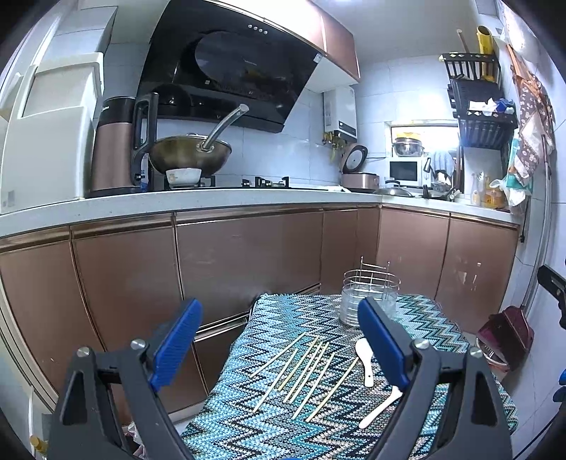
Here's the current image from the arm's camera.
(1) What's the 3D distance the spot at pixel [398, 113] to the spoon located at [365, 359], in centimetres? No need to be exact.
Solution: Approx. 195 centimetres
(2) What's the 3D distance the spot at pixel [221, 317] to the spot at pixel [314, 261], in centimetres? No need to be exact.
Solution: Approx. 43 centimetres
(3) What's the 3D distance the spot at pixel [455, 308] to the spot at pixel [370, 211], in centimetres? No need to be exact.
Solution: Approx. 79 centimetres
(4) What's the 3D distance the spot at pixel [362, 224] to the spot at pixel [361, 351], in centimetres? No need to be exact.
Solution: Approx. 81 centimetres
